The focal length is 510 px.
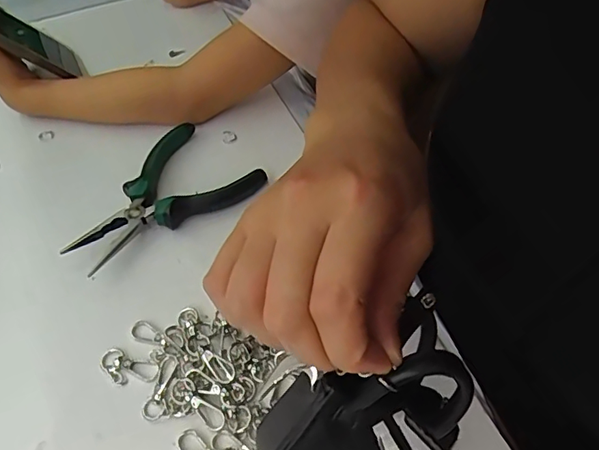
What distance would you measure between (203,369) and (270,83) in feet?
0.886

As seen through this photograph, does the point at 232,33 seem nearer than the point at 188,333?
No

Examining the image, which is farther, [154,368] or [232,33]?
[232,33]

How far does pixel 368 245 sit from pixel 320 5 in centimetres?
31.8

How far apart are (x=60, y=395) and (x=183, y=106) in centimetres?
25.3

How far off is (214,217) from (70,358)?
0.142 metres

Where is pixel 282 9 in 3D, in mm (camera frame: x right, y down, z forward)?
(-15, -183, 431)

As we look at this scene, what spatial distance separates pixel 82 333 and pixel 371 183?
0.248m

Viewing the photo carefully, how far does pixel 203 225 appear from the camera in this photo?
39.6 centimetres

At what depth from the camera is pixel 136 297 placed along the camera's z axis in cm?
35.8

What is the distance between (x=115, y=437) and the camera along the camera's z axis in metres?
0.301

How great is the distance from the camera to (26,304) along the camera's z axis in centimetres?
36.7

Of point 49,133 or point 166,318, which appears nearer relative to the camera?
point 166,318

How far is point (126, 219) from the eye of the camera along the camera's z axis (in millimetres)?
384

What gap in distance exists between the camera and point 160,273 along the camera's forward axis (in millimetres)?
373

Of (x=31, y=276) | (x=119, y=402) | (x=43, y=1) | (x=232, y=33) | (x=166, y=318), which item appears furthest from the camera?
(x=43, y=1)

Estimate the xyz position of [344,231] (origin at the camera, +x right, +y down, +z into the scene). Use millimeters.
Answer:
(16, 2, 177)

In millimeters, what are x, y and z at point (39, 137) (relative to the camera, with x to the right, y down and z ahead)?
(-236, -80, 460)

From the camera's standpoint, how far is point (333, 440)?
0.211 meters

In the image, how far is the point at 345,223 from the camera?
7.03 inches

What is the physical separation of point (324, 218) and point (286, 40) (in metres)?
0.301

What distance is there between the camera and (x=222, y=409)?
1.004ft

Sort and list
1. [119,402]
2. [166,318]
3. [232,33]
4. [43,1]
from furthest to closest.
[43,1] > [232,33] > [166,318] > [119,402]
